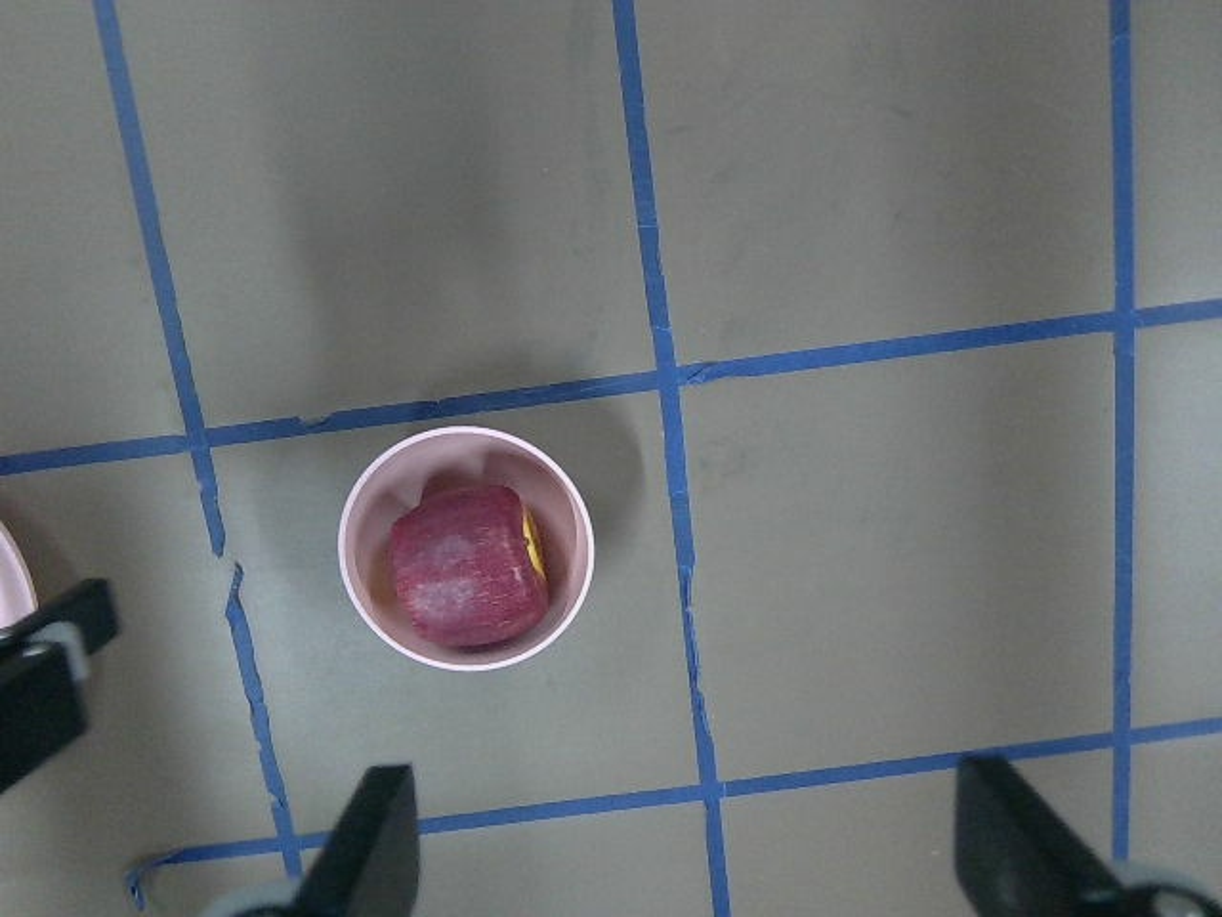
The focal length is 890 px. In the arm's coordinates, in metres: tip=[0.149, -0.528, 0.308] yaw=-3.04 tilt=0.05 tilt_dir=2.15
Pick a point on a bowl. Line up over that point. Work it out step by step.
Bowl: pixel (430, 463)
Where the gripper would land: (628, 485)
Gap right in the image ≈ -0.102 m
Gap up in the image ≈ 0.014 m
Image right, in the arm's axes = (cos(yaw), sin(yaw)) = (cos(-3.04), sin(-3.04)) = (-0.995, -0.101)
Image up, in the arm's axes = (-sin(yaw), cos(yaw)) = (0.101, -0.995)
Move = gap right · image right + gap up · image up = -0.102 · (-0.995, -0.101) + 0.014 · (0.101, -0.995) = (0.103, -0.004) m
Goal = tip + move = (0.149, -0.528) + (0.103, -0.004) = (0.252, -0.532) m
Distance to move = √(0.103² + (-0.004)²) = 0.103 m
Lined up before moving (within 0.02 m)? 0.103 ≥ 0.02, so no
